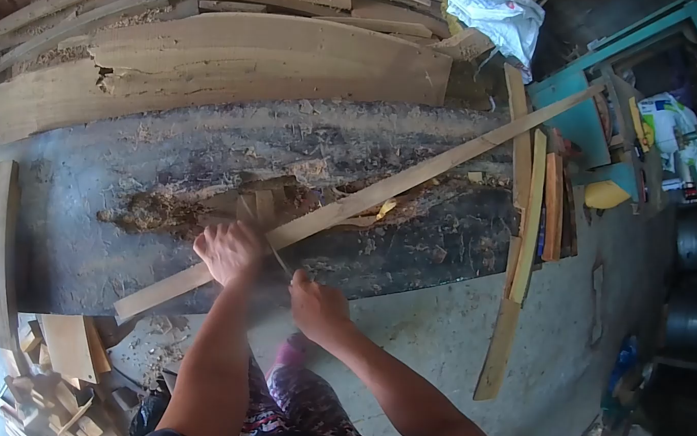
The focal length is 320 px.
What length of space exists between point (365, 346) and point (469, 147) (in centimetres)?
49.2

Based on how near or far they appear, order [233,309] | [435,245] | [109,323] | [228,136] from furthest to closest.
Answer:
[109,323] > [435,245] > [228,136] > [233,309]

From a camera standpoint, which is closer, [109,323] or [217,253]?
[217,253]

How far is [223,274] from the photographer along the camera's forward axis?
1.568ft

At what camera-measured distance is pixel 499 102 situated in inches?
60.19

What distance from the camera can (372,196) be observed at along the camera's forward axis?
0.59m

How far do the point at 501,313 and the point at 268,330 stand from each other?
1024 millimetres

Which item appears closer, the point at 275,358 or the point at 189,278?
the point at 189,278

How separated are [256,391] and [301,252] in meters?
0.36

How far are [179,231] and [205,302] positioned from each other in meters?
0.14

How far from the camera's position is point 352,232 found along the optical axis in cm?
58.9

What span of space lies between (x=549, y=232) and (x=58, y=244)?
113.1cm

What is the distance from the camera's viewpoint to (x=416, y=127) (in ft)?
2.15

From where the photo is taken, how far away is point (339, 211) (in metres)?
0.57

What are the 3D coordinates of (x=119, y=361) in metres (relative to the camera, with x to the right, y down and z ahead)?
(-0.922, 0.600, 0.945)

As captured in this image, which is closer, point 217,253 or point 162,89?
point 217,253

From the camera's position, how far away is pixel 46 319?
1.938 feet

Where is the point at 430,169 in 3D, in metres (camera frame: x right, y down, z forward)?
(0.168, -0.097, 0.624)

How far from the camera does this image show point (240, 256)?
0.48 m

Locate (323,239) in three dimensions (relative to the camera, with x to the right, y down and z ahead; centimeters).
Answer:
(-4.6, 3.8, 57.0)

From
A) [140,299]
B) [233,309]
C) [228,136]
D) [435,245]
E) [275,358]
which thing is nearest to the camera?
[233,309]

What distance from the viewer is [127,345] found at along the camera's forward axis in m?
0.97

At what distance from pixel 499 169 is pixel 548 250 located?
0.818 ft
